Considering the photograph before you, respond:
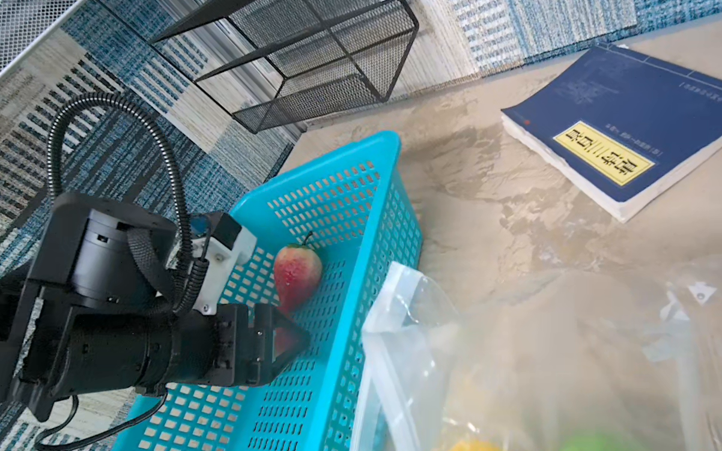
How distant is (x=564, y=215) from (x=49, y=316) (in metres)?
0.371

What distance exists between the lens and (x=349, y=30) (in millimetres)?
620

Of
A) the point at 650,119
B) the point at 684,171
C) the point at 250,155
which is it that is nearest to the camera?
the point at 684,171

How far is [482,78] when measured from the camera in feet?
1.821

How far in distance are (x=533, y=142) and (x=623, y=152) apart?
86 mm

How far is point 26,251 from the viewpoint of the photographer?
63.7 cm

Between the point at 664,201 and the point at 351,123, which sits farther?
the point at 351,123

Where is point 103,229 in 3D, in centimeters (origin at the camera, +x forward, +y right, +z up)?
(26.5, -14.9, -0.4)

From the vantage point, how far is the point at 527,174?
390 millimetres

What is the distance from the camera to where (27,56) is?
596mm

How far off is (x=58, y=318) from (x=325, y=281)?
0.275 metres

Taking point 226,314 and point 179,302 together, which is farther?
point 226,314

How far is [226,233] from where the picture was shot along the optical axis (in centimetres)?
40.0

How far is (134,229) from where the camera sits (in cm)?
27.1

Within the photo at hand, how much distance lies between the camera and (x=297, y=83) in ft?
2.503

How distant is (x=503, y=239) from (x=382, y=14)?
35.4 cm

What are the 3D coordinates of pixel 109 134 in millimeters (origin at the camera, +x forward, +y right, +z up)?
(705, -382, 127)

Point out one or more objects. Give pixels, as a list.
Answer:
- whitish zipper (387, 391)
